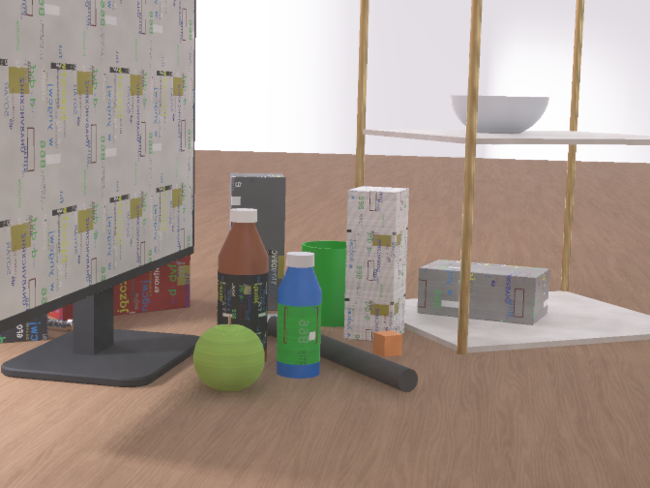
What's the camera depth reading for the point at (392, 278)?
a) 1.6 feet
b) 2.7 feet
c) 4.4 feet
c)
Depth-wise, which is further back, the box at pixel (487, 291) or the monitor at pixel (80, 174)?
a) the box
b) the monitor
a)
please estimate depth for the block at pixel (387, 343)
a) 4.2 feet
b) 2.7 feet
a)
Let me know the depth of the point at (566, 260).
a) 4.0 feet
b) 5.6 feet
b)
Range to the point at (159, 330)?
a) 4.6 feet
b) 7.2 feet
a)
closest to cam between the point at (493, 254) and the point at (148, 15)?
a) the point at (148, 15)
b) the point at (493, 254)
a)
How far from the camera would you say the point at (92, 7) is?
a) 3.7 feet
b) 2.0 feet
a)
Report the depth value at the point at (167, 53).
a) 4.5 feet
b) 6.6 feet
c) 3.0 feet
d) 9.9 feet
a)
